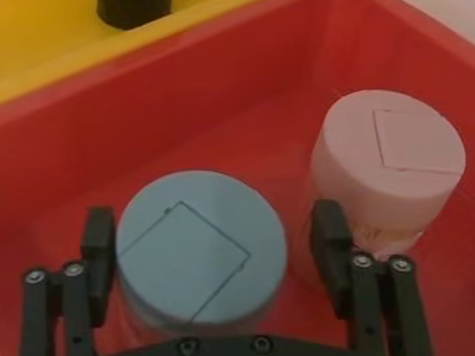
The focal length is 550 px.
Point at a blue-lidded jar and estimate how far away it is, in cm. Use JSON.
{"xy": [197, 251], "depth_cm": 15.4}
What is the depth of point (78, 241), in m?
0.24
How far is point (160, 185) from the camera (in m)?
0.17
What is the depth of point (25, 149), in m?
0.21
